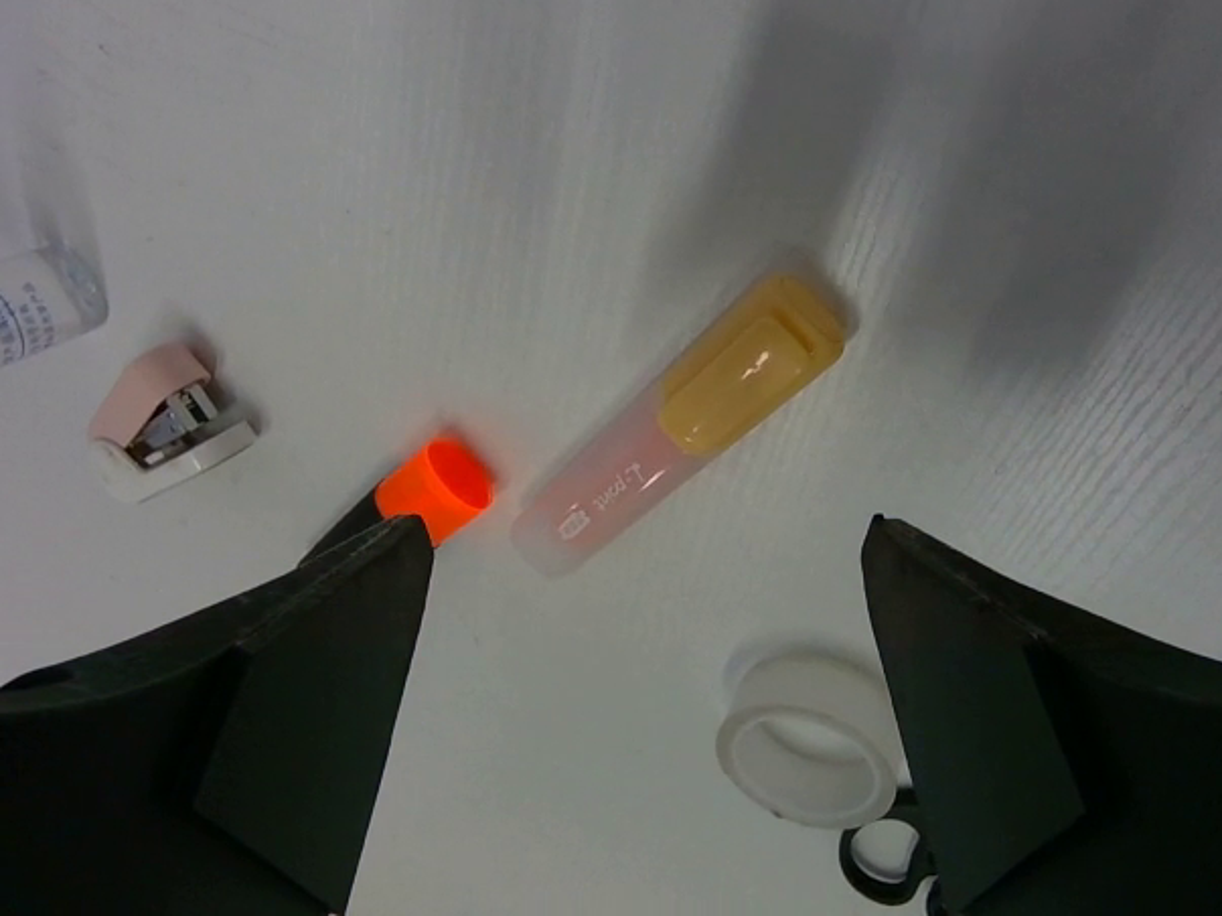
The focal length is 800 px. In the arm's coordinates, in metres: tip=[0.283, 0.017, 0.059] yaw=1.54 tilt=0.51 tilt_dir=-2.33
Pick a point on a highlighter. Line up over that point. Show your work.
Highlighter: at (777, 337)
Spot straight below the gripper: (718, 428)
Offset right in the image ~ 0.012 m
Offset up in the image ~ 0.024 m
Image right, in the arm's axes = (cos(yaw), sin(yaw)) = (cos(1.54), sin(1.54)) = (0.031, 1.000)
Image up, in the arm's axes = (-sin(yaw), cos(yaw)) = (-1.000, 0.031)
Move = offset right * image right + offset up * image up = 0.012 * (0.031, 1.000) + 0.024 * (-1.000, 0.031) = (-0.024, 0.013) m
Target = tip + move = (0.283, 0.017) + (-0.024, 0.013) = (0.259, 0.030) m
Length of the move = sqrt((-0.024)**2 + 0.013**2) = 0.027 m
Already lined up (within 0.02 m)? 0.027 >= 0.02, so no
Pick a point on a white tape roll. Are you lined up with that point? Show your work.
White tape roll: at (807, 742)
Spot straight below the gripper: (718, 428)
Offset right in the image ~ 0.028 m
Offset up in the image ~ -0.112 m
Image right, in the arm's axes = (cos(yaw), sin(yaw)) = (cos(1.54), sin(1.54)) = (0.031, 1.000)
Image up, in the arm's axes = (-sin(yaw), cos(yaw)) = (-1.000, 0.031)
Move = offset right * image right + offset up * image up = 0.028 * (0.031, 1.000) + (-0.112) * (-1.000, 0.031) = (0.113, 0.025) m
Target = tip + move = (0.283, 0.017) + (0.113, 0.025) = (0.396, 0.042) m
Length of the move = sqrt(0.113**2 + 0.025**2) = 0.116 m
Lined up (within 0.02 m)? 0.116 >= 0.02, so no
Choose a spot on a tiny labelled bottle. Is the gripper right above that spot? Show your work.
Tiny labelled bottle: at (51, 292)
Spot straight below the gripper: (718, 428)
Offset right in the image ~ -0.233 m
Offset up in the image ~ 0.003 m
Image right, in the arm's axes = (cos(yaw), sin(yaw)) = (cos(1.54), sin(1.54)) = (0.031, 1.000)
Image up, in the arm's axes = (-sin(yaw), cos(yaw)) = (-1.000, 0.031)
Move = offset right * image right + offset up * image up = -0.233 * (0.031, 1.000) + 0.003 * (-1.000, 0.031) = (-0.010, -0.233) m
Target = tip + move = (0.283, 0.017) + (-0.010, -0.233) = (0.273, -0.216) m
Length of the move = sqrt((-0.010)**2 + (-0.233)**2) = 0.233 m
Lined up (within 0.02 m)? 0.233 >= 0.02, so no
